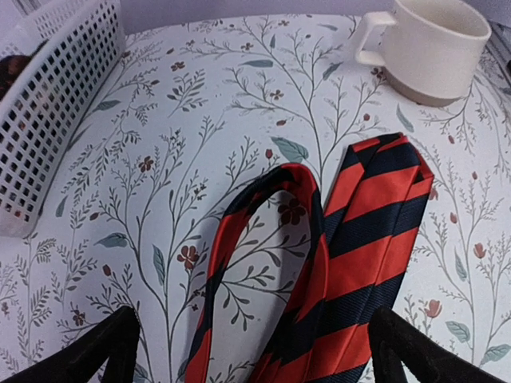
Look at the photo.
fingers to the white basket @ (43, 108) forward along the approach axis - 13.5 cm.
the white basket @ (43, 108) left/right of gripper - Left.
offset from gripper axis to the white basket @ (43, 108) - Left by 18.7 cm, up by 7.1 cm.
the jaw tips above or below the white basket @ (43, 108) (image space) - Below.
